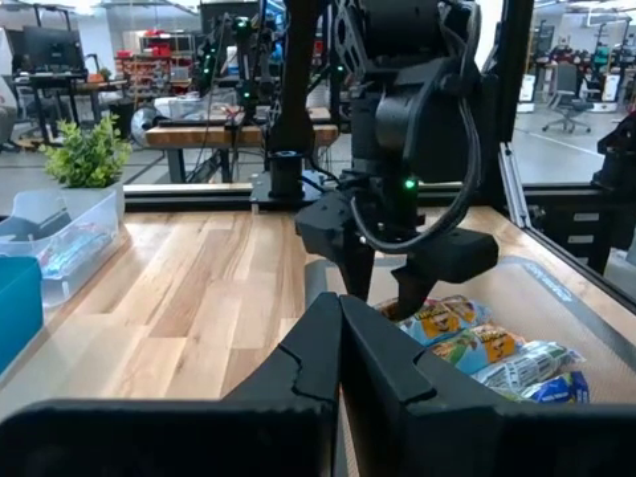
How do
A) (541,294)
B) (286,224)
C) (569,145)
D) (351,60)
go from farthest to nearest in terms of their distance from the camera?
(569,145)
(286,224)
(541,294)
(351,60)

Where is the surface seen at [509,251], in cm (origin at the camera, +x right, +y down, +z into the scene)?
(26.1, 1.7, 59.1)

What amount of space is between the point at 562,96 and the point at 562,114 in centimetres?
18.9

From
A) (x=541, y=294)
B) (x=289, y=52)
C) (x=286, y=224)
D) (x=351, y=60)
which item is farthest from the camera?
(x=286, y=224)

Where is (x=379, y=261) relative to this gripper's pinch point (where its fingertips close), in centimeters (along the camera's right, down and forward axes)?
(7.4, 1.1, 46.1)

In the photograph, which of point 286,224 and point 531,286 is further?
point 286,224

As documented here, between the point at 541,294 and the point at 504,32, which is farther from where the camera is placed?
the point at 504,32

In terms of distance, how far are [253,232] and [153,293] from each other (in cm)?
21.3

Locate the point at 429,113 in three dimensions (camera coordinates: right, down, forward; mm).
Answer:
(70, -78, 270)

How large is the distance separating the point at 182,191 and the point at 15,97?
4089mm

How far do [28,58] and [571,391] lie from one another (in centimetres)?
474.6

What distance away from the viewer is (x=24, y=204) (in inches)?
22.53

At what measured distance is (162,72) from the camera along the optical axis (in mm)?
3755

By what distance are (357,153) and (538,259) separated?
0.352m

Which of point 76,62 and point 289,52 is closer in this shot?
point 289,52

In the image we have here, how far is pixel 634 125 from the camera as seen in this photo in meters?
0.710

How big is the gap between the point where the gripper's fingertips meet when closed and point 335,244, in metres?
0.217

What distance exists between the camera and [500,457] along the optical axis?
0.122 feet

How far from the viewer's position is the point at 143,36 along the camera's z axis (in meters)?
3.814

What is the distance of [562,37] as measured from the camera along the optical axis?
392.2 centimetres

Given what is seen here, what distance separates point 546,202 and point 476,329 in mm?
442

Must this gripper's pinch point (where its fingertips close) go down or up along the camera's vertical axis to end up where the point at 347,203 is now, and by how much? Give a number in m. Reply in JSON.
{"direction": "up", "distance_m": 0.049}

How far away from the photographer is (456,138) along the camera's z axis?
0.917 ft

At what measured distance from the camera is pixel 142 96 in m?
3.781

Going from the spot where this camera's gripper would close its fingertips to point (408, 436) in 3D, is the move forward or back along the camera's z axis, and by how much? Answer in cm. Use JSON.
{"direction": "back", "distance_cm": 5.3}

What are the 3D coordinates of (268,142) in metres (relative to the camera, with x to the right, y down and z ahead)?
(-0.081, -0.155, 0.693)

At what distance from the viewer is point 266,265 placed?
0.565 meters
